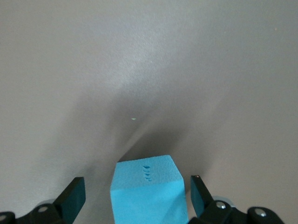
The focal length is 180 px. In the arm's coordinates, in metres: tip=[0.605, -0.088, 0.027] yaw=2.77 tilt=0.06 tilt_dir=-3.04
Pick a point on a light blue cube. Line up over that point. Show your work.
Light blue cube: at (146, 189)
Spot straight below the gripper: (138, 178)
Offset right in the image ~ 0.007 m
Offset up in the image ~ 0.002 m
Image right, in the arm's axes = (cos(yaw), sin(yaw)) = (cos(2.77), sin(2.77)) = (-0.932, 0.363)
Image up, in the arm's axes = (-sin(yaw), cos(yaw)) = (-0.363, -0.932)
Move = offset right * image right + offset up * image up = 0.007 * (-0.932, 0.363) + 0.002 * (-0.363, -0.932) = (-0.007, 0.001) m
Goal = tip + move = (0.605, -0.088) + (-0.007, 0.001) = (0.598, -0.087) m
Length of the move = sqrt((-0.007)**2 + 0.001**2) = 0.007 m
Lined up already (within 0.02 m)? 0.007 < 0.02, so yes
